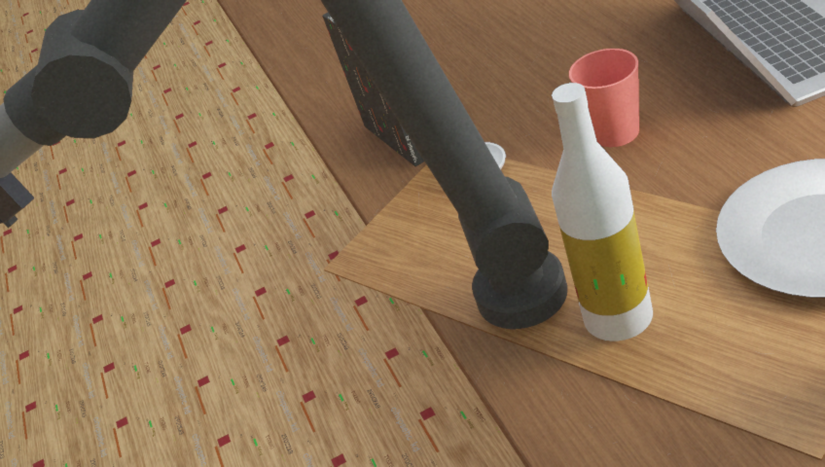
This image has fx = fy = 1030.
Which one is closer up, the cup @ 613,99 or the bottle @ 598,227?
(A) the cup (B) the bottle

B

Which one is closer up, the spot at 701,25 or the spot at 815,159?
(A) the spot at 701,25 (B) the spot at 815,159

B

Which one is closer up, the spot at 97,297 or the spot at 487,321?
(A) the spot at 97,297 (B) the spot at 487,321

B

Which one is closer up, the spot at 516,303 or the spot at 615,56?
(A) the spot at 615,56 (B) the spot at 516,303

B

